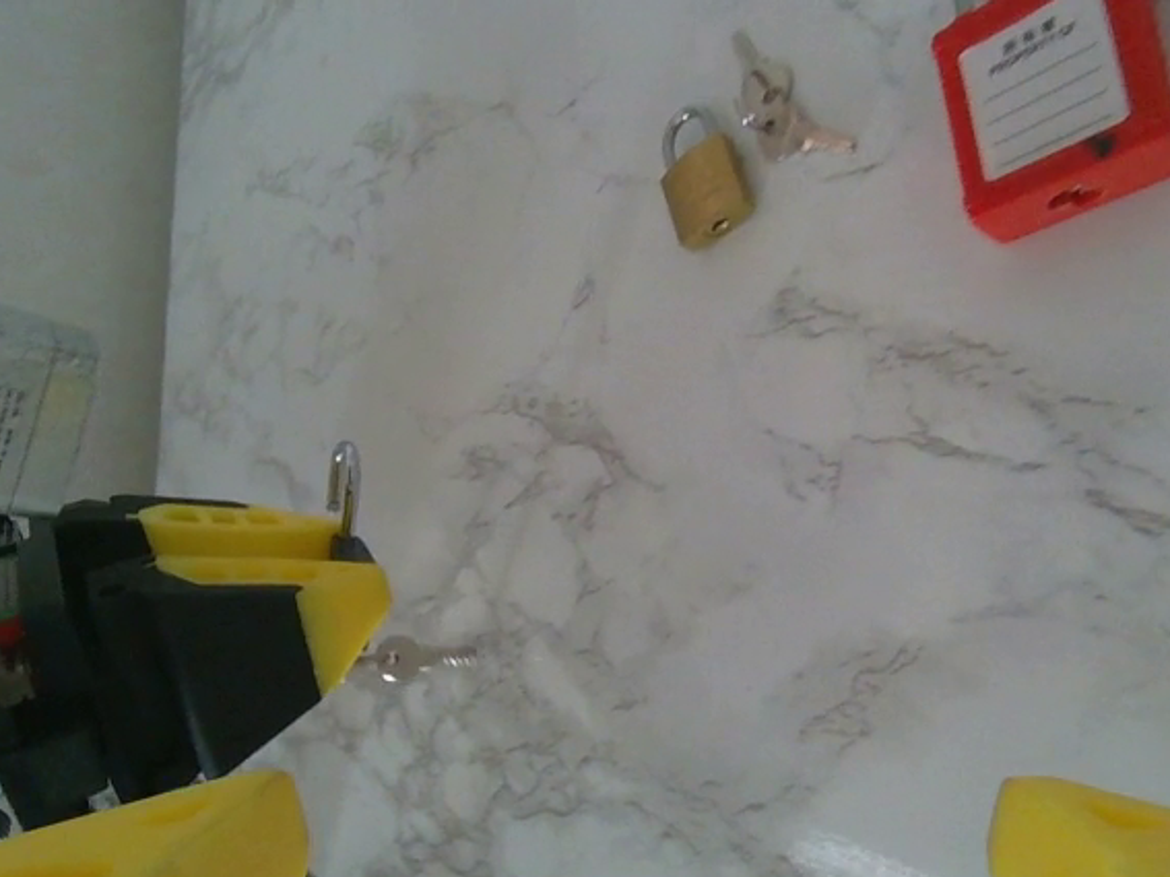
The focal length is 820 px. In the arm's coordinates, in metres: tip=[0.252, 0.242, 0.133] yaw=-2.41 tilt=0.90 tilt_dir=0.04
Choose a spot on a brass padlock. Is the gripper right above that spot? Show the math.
Brass padlock: pixel (704, 184)
Going straight down, the gripper lands at: (1025, 702)
Error right in the image ≈ -0.078 m
Error up in the image ≈ 0.140 m
Image right, in the arm's axes = (cos(yaw), sin(yaw)) = (cos(-2.41), sin(-2.41)) = (-0.744, -0.668)
Image up, in the arm's axes = (-sin(yaw), cos(yaw)) = (0.668, -0.744)
Move = error right × image right + error up × image up = -0.078 × (-0.744, -0.668) + 0.140 × (0.668, -0.744) = (0.152, -0.052) m
New position = tip + move = (0.252, 0.242) + (0.152, -0.052) = (0.404, 0.190) m
Length of the move = √(0.152² + (-0.052)²) = 0.161 m
Lined up (within 0.02 m)? 0.161 ≥ 0.02, so no
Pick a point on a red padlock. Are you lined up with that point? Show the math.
Red padlock: pixel (1065, 124)
Going straight down, the gripper lands at: (1025, 702)
Error right in the image ≈ 0.021 m
Error up in the image ≈ 0.115 m
Image right, in the arm's axes = (cos(yaw), sin(yaw)) = (cos(-2.41), sin(-2.41)) = (-0.744, -0.668)
Image up, in the arm's axes = (-sin(yaw), cos(yaw)) = (0.668, -0.744)
Move = error right × image right + error up × image up = 0.021 × (-0.744, -0.668) + 0.115 × (0.668, -0.744) = (0.061, -0.100) m
New position = tip + move = (0.252, 0.242) + (0.061, -0.100) = (0.313, 0.142) m
Length of the move = √(0.061² + (-0.100)²) = 0.117 m
Lined up (within 0.02 m)? 0.117 ≥ 0.02, so no
